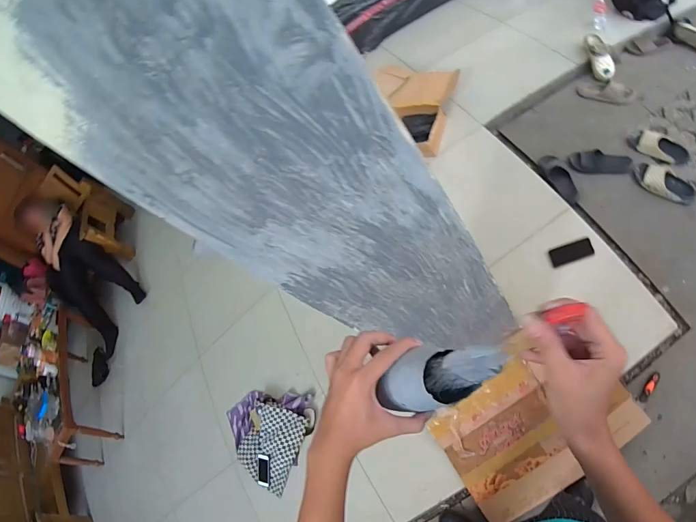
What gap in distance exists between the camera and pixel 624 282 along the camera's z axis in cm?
116.7

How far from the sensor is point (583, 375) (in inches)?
11.06

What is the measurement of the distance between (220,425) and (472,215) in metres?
1.40

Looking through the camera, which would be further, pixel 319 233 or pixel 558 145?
pixel 558 145

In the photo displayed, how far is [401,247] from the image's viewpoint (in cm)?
61.3

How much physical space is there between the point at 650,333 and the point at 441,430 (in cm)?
76.2

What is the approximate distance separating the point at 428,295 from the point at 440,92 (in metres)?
1.36

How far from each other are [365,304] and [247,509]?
1.34 meters

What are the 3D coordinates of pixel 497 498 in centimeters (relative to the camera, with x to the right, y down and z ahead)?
(43.9, 73.9, 109.2)

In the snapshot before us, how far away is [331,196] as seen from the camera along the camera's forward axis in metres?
0.50

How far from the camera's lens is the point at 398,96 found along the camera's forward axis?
1.87 m

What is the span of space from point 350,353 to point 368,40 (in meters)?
2.38

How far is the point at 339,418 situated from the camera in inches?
15.57

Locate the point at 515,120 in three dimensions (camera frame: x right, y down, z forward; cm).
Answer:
(69.7, -63.9, 166.4)

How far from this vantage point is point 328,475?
38.0 cm

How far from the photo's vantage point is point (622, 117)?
4.599 feet

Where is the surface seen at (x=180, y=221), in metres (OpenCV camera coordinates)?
(-0.184, -0.046, 0.431)

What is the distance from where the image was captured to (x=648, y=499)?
0.25 m

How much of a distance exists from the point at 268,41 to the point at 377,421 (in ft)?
1.23
